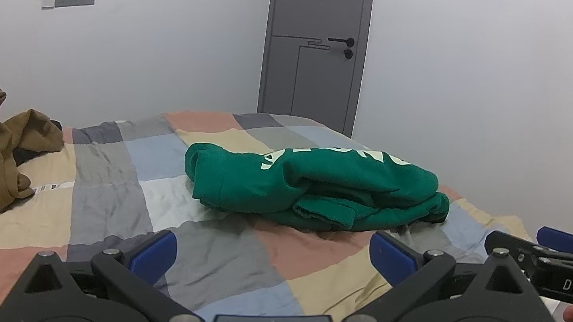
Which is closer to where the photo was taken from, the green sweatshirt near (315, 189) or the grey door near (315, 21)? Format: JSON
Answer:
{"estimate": "green sweatshirt"}
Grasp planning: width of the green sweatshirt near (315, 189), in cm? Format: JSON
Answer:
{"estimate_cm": 15}
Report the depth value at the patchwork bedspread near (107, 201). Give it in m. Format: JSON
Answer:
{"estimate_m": 0.52}
